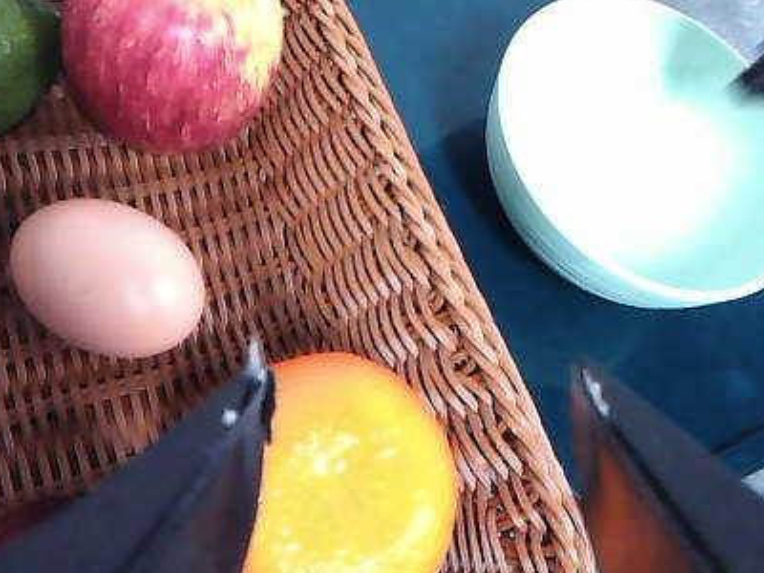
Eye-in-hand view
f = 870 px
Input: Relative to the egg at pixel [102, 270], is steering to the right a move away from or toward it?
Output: away from
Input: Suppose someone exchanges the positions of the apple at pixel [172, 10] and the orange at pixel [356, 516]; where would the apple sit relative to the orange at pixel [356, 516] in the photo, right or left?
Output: right
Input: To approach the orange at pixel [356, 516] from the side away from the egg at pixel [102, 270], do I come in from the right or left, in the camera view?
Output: right
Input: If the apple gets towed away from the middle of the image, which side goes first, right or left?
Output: left
